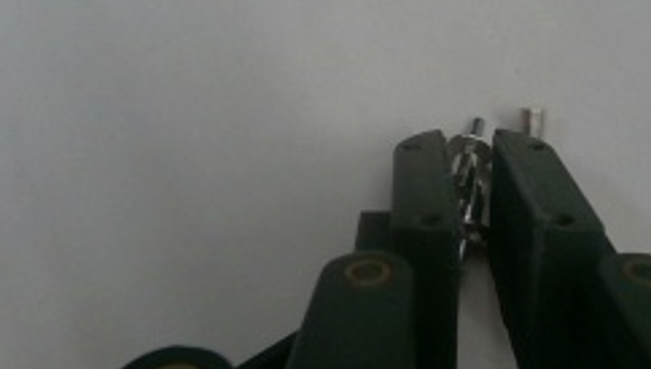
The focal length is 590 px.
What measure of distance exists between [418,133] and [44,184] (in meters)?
0.076

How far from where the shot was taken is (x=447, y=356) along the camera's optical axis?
0.077 m

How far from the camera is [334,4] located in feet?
0.402

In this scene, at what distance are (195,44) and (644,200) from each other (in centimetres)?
9.6

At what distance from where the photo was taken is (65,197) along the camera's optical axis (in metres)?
0.126

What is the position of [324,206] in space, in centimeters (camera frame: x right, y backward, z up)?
(0.0, -11.6, -0.4)

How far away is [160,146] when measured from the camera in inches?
4.88

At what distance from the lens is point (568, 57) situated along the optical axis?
11.1 centimetres

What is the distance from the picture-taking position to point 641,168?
0.105 metres

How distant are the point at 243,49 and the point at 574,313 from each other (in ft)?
0.276

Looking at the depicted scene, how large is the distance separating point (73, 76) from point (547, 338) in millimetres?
107

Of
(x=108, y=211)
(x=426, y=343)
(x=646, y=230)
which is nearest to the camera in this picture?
(x=426, y=343)

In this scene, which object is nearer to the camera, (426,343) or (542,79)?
(426,343)

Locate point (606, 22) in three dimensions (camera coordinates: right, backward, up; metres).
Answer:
(0.057, -0.111, 0.033)

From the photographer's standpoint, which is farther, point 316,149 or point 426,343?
point 316,149

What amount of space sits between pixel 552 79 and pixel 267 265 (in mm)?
67

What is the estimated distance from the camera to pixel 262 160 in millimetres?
119

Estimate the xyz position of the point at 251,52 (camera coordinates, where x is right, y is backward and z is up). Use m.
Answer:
(-0.015, -0.124, 0.028)

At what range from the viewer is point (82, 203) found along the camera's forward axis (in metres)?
0.125

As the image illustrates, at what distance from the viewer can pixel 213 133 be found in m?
0.122

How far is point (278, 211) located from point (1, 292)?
0.185 ft

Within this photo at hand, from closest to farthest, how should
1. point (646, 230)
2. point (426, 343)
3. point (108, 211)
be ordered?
point (426, 343) < point (646, 230) < point (108, 211)
